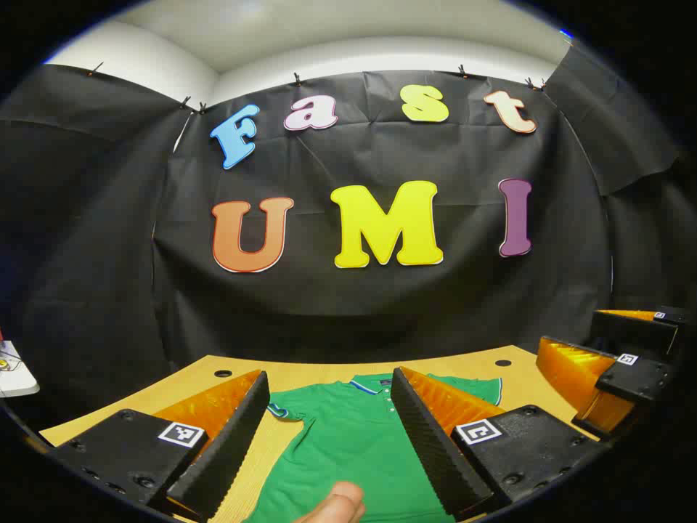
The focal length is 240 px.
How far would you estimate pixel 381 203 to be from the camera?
0.692 meters

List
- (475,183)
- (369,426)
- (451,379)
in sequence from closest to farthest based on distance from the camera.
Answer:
(369,426)
(451,379)
(475,183)

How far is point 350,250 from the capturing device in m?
0.690

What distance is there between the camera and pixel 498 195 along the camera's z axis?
63.3 centimetres

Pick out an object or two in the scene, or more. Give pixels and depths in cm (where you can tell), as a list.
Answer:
- green polo shirt (353, 443)
- wooden table (307, 374): 56.5 cm
- small cluttered white table (3, 366)

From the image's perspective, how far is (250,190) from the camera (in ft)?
2.362

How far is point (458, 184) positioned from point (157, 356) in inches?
51.14

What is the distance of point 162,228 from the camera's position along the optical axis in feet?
2.212

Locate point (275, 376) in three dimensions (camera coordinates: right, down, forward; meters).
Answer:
(-0.194, 0.355, 0.538)

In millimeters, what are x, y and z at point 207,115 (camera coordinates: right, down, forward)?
(-653, -798, 743)

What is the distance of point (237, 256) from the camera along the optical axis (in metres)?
0.691

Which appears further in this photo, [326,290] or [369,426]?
[326,290]

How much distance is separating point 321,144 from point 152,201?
702 millimetres

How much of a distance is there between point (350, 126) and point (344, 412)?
3.067 ft

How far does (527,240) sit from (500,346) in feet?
1.423

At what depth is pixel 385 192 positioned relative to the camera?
68.9 centimetres

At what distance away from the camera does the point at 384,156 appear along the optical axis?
0.681 meters
